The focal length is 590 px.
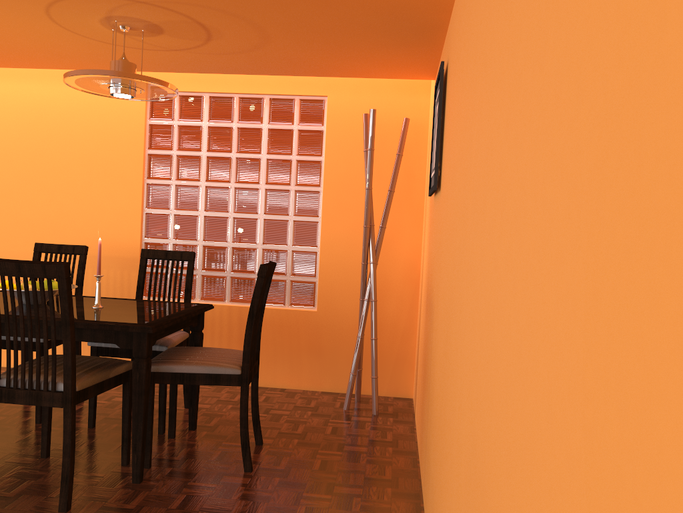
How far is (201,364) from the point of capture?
2261 millimetres

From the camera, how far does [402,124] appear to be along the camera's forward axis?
3.37 meters

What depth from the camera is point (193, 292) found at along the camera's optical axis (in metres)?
3.54

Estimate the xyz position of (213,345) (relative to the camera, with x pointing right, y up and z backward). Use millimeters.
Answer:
(-765, -531, -3524)

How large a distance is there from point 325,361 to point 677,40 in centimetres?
324

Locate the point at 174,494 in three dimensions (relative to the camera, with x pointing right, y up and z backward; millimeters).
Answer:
(-581, -827, -2056)

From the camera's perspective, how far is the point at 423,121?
336 centimetres

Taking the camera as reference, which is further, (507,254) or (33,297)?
(33,297)

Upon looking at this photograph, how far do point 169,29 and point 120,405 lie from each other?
6.03ft

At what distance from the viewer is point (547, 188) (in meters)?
0.59

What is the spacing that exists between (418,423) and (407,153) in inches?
59.3

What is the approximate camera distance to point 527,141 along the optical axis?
0.70m

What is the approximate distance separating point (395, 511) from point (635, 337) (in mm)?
1845

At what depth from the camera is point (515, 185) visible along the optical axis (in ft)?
2.47

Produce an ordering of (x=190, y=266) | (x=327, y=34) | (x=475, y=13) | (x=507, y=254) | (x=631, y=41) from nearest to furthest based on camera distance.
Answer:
(x=631, y=41), (x=507, y=254), (x=475, y=13), (x=327, y=34), (x=190, y=266)

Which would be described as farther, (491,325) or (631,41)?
(491,325)

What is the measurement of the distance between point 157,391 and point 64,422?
1.40 metres

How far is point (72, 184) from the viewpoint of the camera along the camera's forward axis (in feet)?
11.7

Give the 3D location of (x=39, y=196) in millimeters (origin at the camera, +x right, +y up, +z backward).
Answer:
(-1832, 366, -3590)

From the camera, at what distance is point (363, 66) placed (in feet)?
9.05

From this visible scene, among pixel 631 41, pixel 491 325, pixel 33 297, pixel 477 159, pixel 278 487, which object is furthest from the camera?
pixel 278 487

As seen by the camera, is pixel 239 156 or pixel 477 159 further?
pixel 239 156

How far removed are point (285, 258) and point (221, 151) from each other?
2.39 feet
